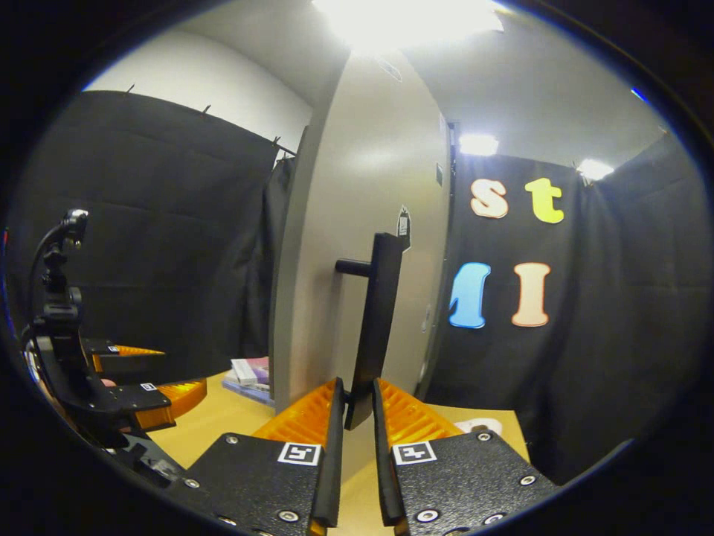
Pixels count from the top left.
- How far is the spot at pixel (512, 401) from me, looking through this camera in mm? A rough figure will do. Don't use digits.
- Six hundred eighty-one millimetres
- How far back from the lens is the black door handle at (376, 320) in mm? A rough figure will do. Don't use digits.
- One hundred twenty-one millimetres
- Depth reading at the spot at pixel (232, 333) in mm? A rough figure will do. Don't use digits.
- Nine hundred sixty-two millimetres
